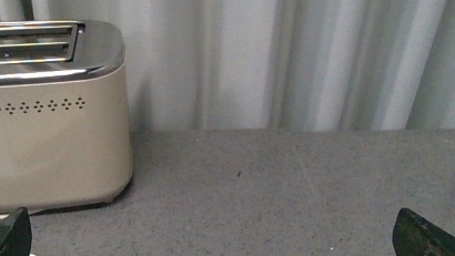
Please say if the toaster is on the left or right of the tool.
Left
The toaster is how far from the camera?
~43.0 centimeters
